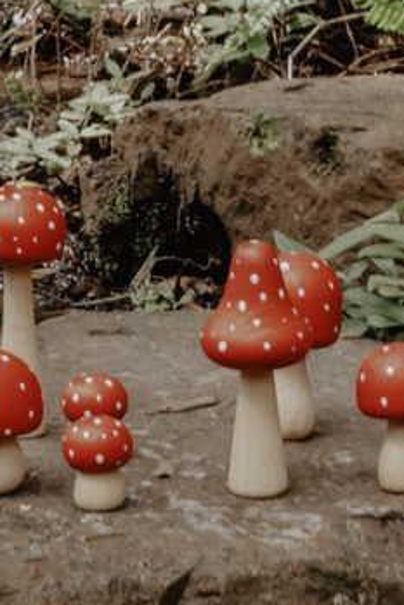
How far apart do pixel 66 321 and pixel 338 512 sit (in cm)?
155

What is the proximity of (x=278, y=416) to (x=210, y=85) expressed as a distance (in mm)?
4000

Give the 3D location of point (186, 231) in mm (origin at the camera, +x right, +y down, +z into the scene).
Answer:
(-68, -311, 5940)

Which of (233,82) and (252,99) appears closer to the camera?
(252,99)

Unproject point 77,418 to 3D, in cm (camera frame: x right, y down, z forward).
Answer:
(-28, 26, 303)

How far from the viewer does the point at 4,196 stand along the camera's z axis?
308 cm

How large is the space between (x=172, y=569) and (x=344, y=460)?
0.61 m

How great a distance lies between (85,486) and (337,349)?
4.30 feet

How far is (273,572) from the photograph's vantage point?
273 cm

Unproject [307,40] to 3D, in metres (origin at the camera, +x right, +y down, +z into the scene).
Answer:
(0.50, -1.25, 6.46)

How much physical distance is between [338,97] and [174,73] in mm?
1619

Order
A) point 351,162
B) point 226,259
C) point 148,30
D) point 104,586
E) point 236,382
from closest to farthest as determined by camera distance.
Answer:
point 104,586 < point 236,382 < point 351,162 < point 226,259 < point 148,30

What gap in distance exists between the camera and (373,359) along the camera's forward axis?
2.91 m

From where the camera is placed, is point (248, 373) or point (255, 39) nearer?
point (248, 373)

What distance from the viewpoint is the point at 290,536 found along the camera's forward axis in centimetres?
281

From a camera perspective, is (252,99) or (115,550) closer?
(115,550)

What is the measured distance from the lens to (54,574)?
269 cm

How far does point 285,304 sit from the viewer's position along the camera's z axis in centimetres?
284

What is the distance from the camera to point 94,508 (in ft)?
9.44

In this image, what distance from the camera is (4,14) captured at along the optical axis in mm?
8109

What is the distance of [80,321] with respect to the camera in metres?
4.21

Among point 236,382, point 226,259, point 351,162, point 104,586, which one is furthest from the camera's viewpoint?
point 226,259

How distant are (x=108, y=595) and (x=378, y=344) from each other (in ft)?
5.33
